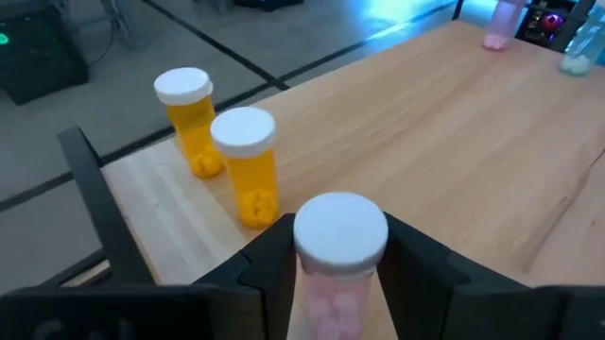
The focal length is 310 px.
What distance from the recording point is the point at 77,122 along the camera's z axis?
6.080ft

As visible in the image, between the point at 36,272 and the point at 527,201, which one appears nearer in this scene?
the point at 527,201

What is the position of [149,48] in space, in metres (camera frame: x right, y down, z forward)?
(-1.297, -1.036, 2.531)

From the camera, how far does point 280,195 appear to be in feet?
0.587

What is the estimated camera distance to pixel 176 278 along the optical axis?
0.144 m

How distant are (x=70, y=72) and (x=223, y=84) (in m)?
1.092

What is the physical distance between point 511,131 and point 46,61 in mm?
2696

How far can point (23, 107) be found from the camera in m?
1.973

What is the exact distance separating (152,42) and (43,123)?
3.742ft

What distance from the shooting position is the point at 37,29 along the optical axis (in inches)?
75.21

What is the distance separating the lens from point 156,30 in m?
2.764

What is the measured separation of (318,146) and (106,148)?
184.8cm

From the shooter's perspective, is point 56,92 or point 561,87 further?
point 56,92

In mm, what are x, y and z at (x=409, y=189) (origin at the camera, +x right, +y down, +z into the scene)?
(62, 10, 182)

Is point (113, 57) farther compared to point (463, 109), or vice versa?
point (113, 57)

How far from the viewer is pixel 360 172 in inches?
7.55

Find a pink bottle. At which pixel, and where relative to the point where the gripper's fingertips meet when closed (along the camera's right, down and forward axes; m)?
(340,255), offset (0.000, 0.004, -0.026)

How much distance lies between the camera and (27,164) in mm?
1599
